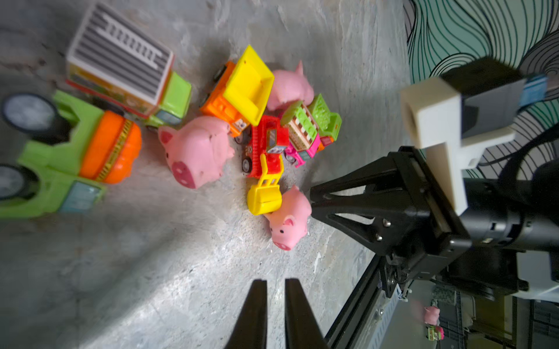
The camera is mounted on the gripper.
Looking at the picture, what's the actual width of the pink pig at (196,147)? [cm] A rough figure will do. 3 centimeters.
